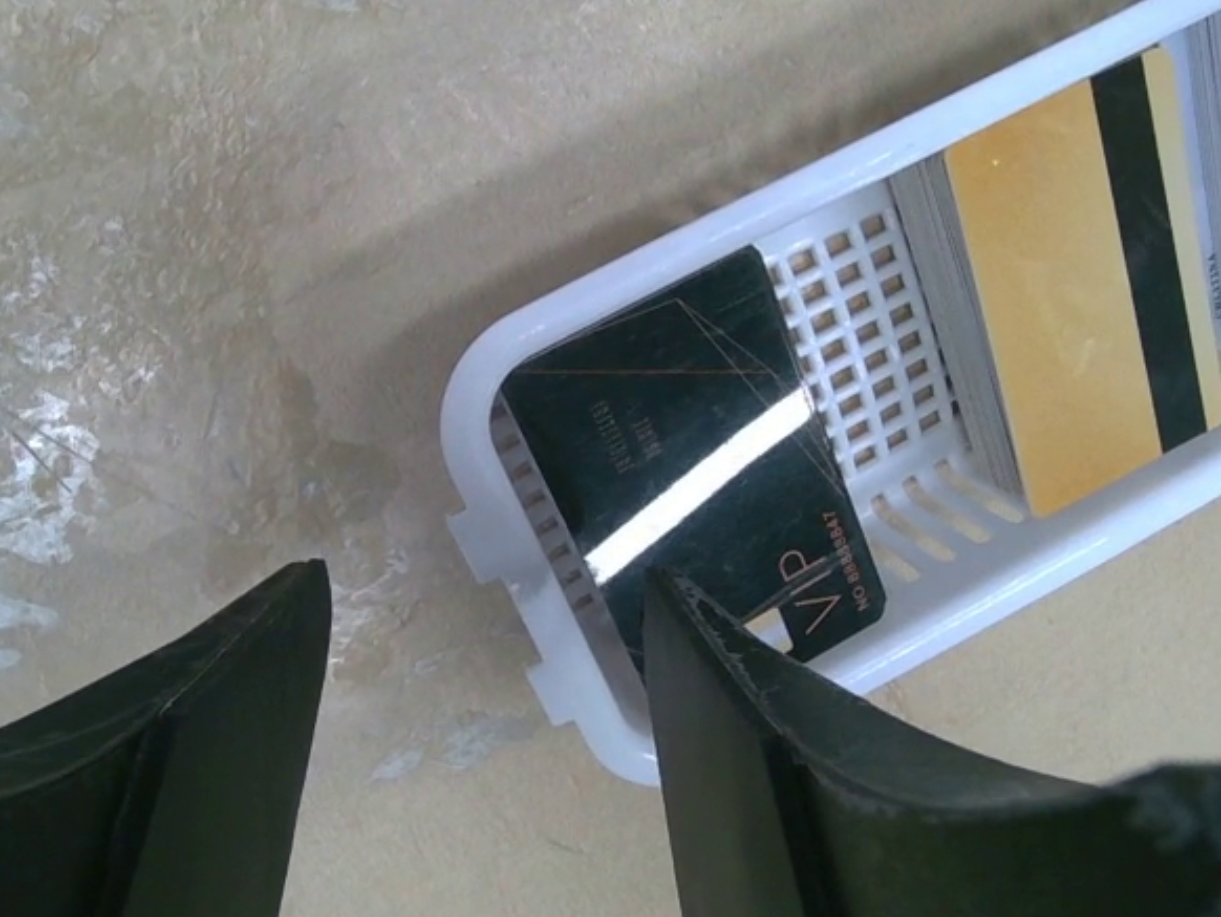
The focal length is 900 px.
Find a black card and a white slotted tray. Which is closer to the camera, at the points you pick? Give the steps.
Black card: pixel (661, 408), depth: about 17.0 cm
White slotted tray: pixel (976, 559), depth: about 19.9 cm
Comparison: 17.0 < 19.9
Closer: black card
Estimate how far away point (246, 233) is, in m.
0.177
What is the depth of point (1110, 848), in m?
0.035
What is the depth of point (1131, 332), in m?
0.192
